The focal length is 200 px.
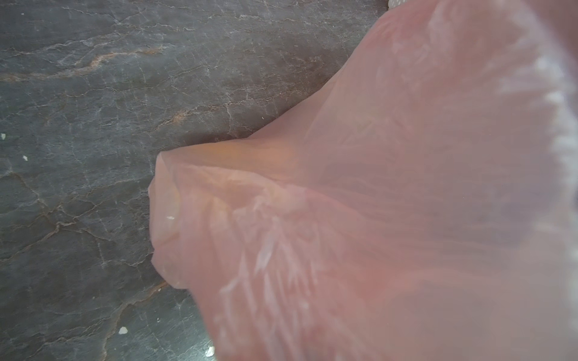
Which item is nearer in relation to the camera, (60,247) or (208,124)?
(60,247)

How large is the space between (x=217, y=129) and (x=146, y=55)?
13.4 centimetres

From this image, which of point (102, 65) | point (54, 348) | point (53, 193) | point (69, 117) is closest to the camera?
point (54, 348)

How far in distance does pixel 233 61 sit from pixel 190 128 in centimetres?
12.6

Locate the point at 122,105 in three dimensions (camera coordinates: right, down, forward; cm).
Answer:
(-19.6, -8.3, 24.1)

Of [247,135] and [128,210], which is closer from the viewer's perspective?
[128,210]

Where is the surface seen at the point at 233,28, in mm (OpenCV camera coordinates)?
(-87, -230, 330)

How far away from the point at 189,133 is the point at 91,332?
0.201 metres

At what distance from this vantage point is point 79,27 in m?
0.254

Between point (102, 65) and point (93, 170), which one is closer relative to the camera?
point (93, 170)

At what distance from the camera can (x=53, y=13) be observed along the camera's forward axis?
0.817 feet

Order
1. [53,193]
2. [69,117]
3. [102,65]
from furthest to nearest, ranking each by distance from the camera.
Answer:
[102,65] → [69,117] → [53,193]

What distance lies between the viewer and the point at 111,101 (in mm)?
239

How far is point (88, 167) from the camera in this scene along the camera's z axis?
0.212m

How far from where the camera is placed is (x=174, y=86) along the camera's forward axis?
0.879 ft

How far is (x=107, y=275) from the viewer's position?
191mm

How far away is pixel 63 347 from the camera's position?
16.9cm

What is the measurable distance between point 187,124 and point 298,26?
0.277m

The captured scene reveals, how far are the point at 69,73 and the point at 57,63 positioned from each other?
0.058ft

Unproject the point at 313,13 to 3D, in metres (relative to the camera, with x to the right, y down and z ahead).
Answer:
(0.052, -0.309, 0.402)

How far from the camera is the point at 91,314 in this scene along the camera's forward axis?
0.179m

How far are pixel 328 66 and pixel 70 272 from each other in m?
0.427

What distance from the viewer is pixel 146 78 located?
26.0cm
